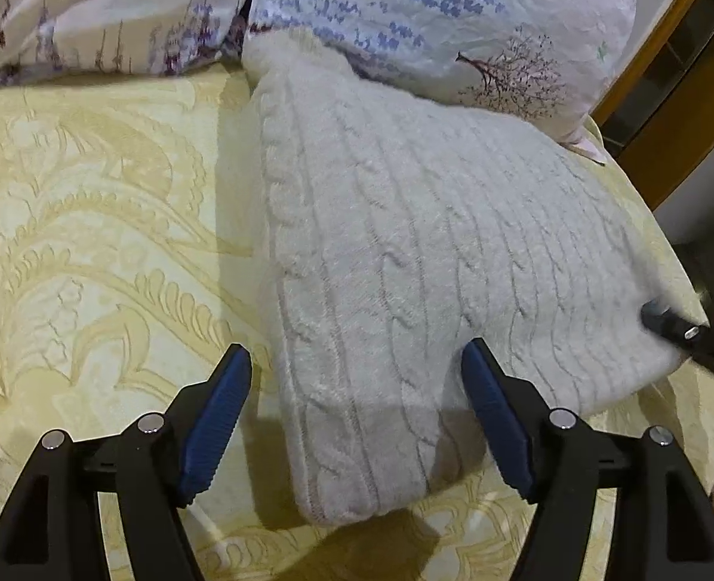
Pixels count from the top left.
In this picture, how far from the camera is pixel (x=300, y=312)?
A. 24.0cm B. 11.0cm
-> B
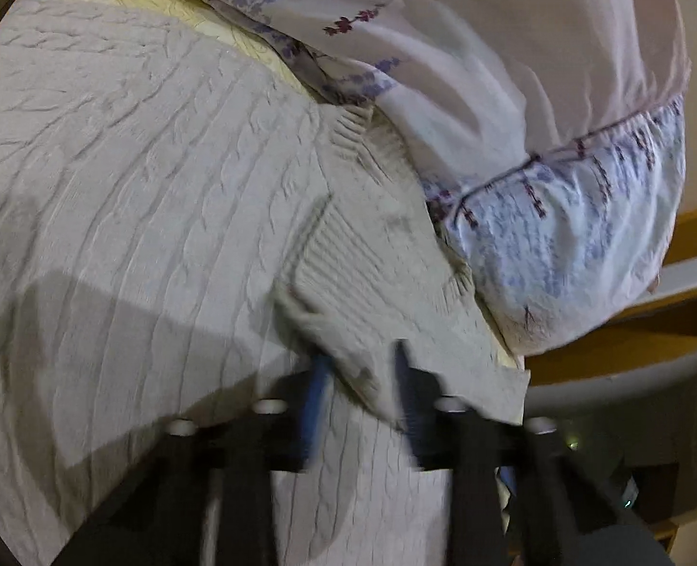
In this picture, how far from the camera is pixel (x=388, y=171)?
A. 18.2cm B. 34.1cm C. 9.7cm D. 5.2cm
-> A
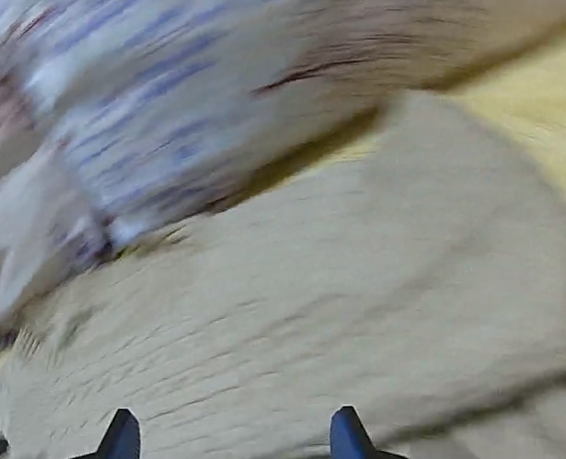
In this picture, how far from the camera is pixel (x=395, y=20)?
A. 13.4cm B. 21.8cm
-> B
